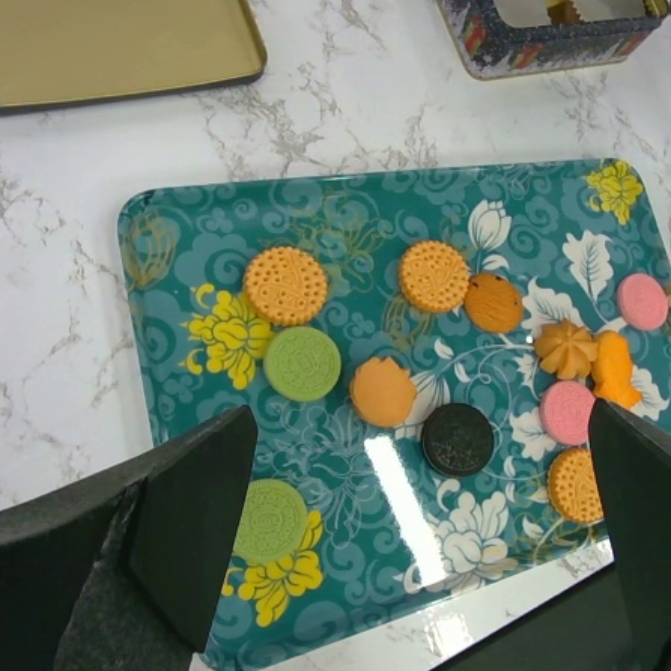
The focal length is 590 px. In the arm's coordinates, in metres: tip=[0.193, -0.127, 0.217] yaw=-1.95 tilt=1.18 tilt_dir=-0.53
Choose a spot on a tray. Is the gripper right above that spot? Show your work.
Tray: at (176, 239)
Spot straight below the gripper: (303, 471)
Gap right in the picture ≈ -0.080 m
Gap up in the picture ≈ 0.131 m
Picture right, in the arm's axes = (cos(yaw), sin(yaw)) = (cos(-1.95), sin(-1.95)) = (-0.370, -0.929)
Picture up, in the arm's axes = (-sin(yaw), cos(yaw)) = (0.929, -0.370)
Move = gap right × picture right + gap up × picture up = -0.080 × (-0.370, -0.929) + 0.131 × (0.929, -0.370) = (0.151, 0.026) m
Target = tip + move = (0.193, -0.127) + (0.151, 0.026) = (0.344, -0.101) m
Distance to move = √(0.151² + 0.026²) = 0.153 m
Lined up (within 0.02 m)? 0.153 ≥ 0.02, so no
